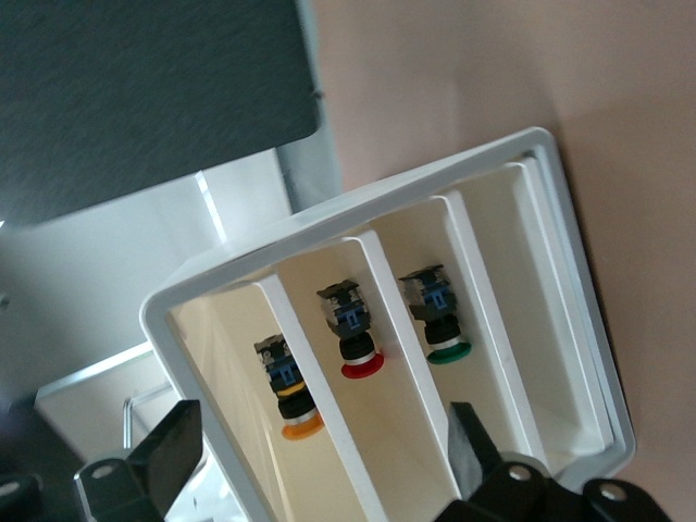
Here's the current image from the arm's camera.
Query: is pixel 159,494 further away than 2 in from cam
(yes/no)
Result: Yes.
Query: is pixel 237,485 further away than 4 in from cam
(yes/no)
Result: Yes.
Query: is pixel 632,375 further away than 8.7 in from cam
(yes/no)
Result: Yes.
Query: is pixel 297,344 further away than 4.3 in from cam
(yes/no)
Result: Yes.
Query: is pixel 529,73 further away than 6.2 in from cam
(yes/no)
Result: Yes.
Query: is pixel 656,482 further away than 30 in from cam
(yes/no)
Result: No.
